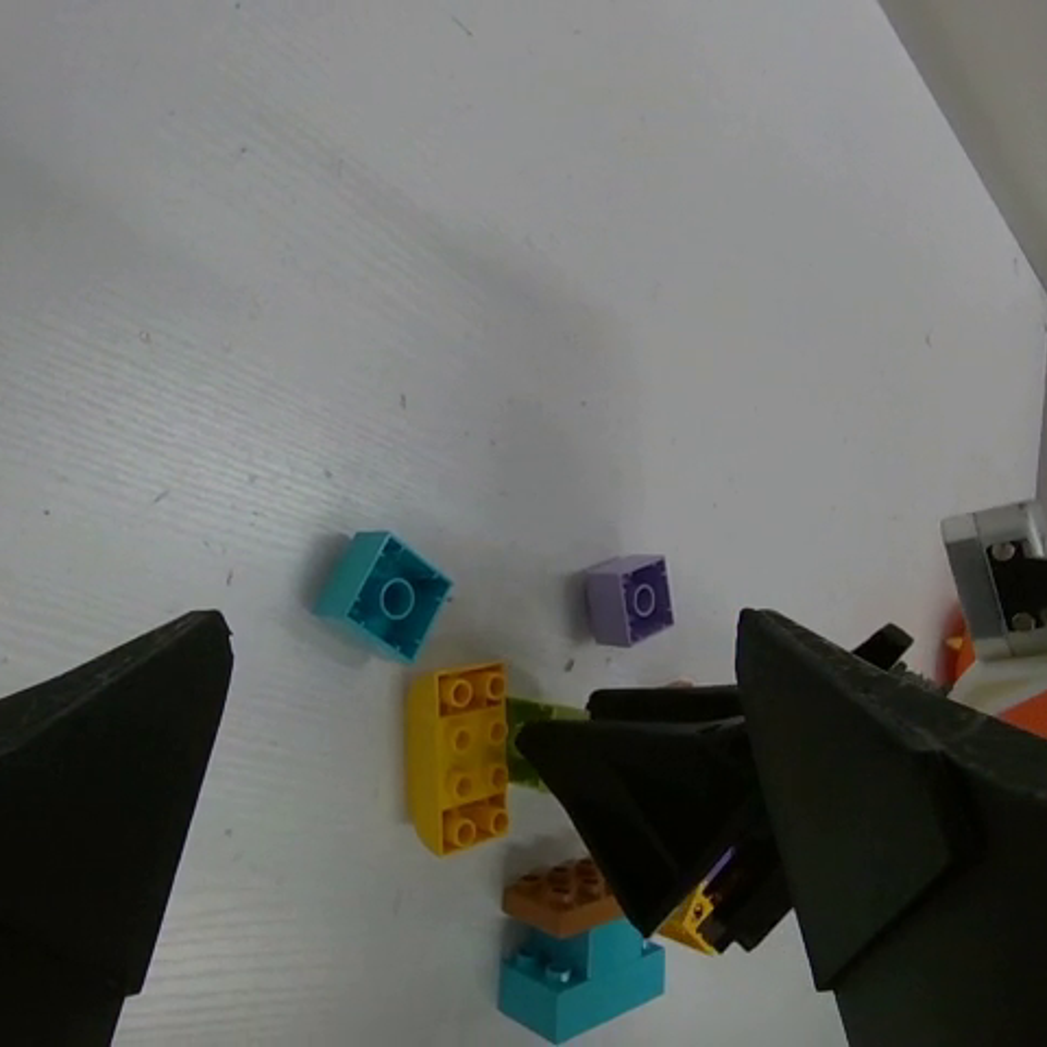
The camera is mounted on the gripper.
Question: Please say whether the teal lego at (384,594) is too wide for gripper fingers that open to 20 millimeters. Answer yes or no.
Answer: Yes.

Question: In this wrist-camera shot, is the teal lego at (384,594) to the right or the left of the purple lego at (627,587)?
Answer: Left.

Question: Along the horizontal axis of the image, is the purple lego at (627,587) left or right of the yellow lego at (456,725)?
Answer: Right.

